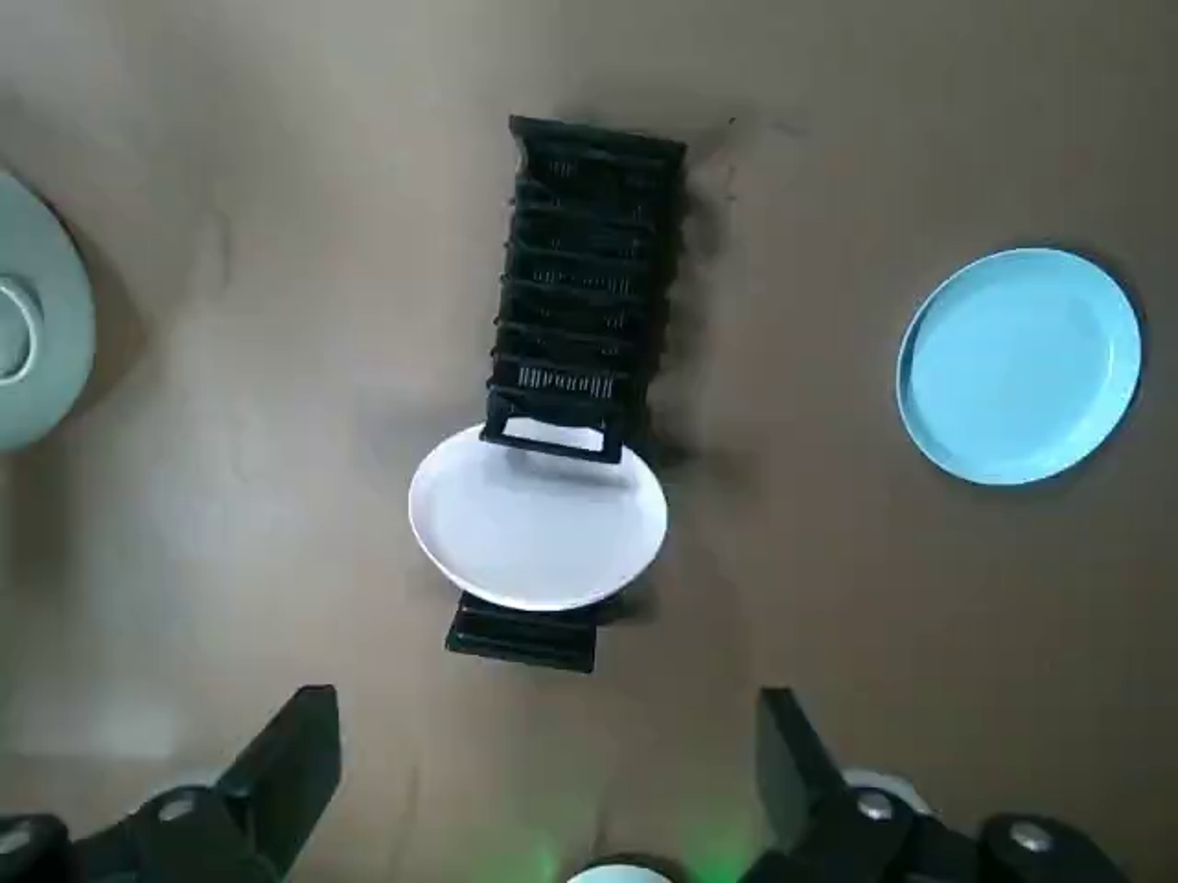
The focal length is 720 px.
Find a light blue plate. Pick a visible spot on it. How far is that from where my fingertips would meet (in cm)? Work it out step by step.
Where the fingertips would meet: pixel (552, 694), depth ≈ 15.6 cm
Light blue plate: pixel (1020, 354), depth ≈ 56.0 cm
Forward = object depth − fingertip depth = 56.0 − 15.6 = 40.4 cm
Right of the fingertips ≈ 34.8 cm
Down from the fingertips ≈ -12.6 cm
Distance = √(forward² + right² + down²) = √(40.4² + 34.8² + (-12.6)²) = 54.8 cm
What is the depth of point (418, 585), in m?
0.637
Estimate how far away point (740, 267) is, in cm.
56.0
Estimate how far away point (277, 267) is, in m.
0.576
